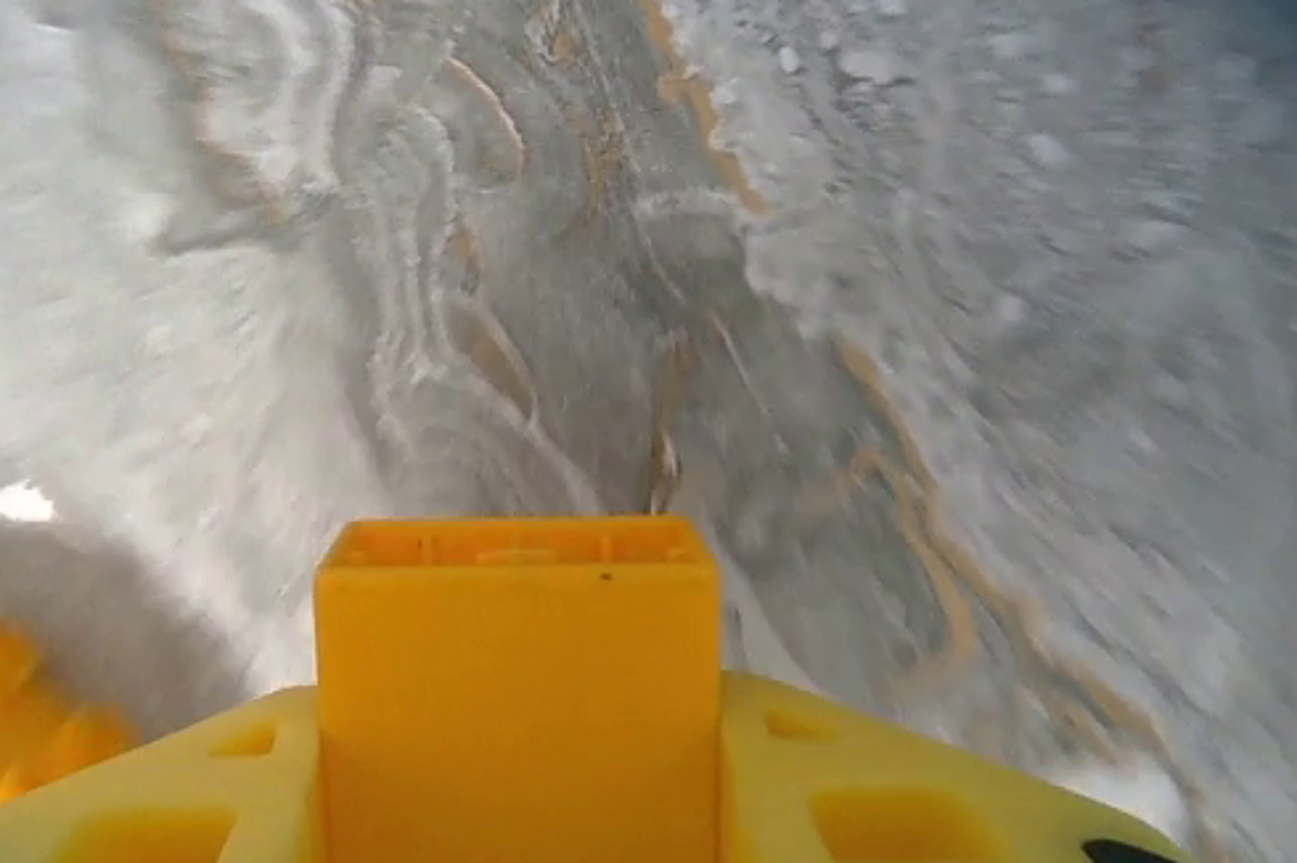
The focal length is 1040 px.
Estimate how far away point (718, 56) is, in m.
0.121
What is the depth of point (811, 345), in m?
0.122
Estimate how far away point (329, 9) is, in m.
0.124
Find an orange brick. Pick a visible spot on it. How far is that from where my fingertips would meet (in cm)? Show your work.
Where the fingertips would meet: pixel (518, 734), depth ≈ 9.3 cm
Orange brick: pixel (514, 713), depth ≈ 7.7 cm
Forward = object depth - fingertip depth = 7.7 - 9.3 = -1.6 cm
Right of the fingertips ≈ 0.0 cm
Down from the fingertips ≈ -0.8 cm
Straight-line distance = √(forward² + right² + down²) = √((-1.6)² + 0.0² + (-0.8)²) = 1.8 cm
